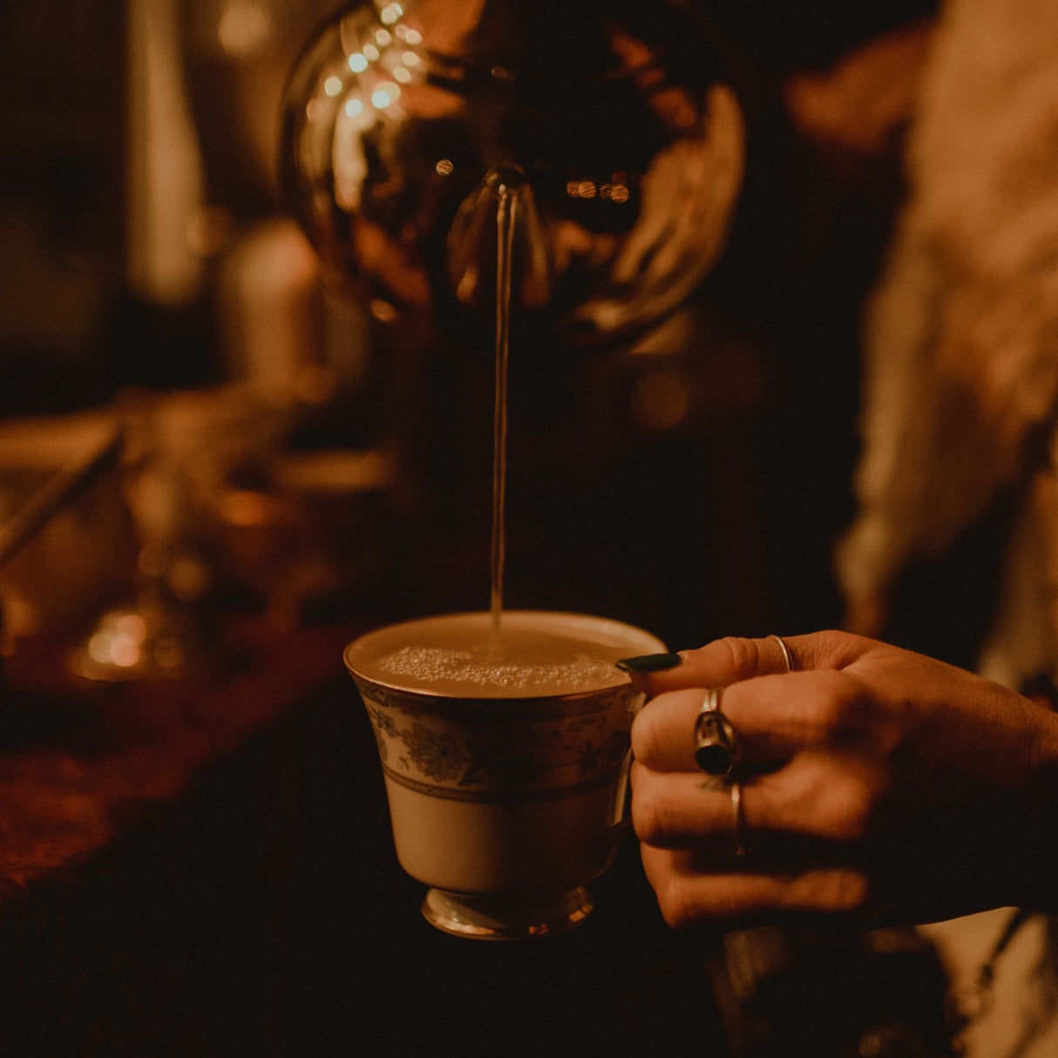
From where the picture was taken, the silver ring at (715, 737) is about 36.3 centimetres away.
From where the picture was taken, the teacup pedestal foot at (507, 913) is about 42.0 centimetres away.
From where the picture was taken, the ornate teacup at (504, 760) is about 39.2 centimetres away.
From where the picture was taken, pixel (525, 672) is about 40.6 centimetres away.
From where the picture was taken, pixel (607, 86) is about 41.9 centimetres away.
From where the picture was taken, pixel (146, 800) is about 47.7 centimetres away.
